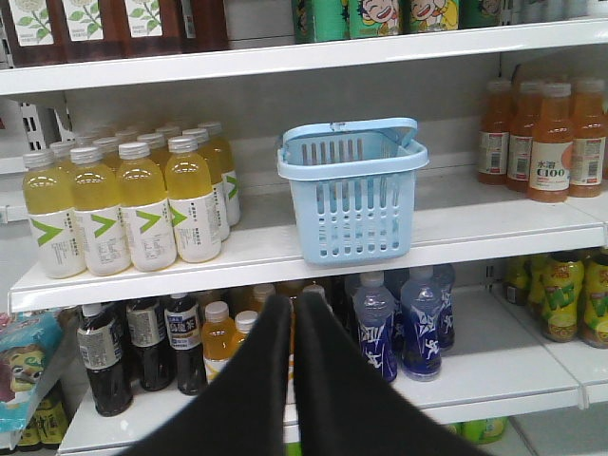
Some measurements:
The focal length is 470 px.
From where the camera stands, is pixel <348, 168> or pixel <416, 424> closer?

pixel <416, 424>

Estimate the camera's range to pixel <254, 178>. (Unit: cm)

100.7

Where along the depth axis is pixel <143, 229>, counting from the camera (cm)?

66.0

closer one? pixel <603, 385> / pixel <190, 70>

pixel <190, 70>

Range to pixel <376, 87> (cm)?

96.7

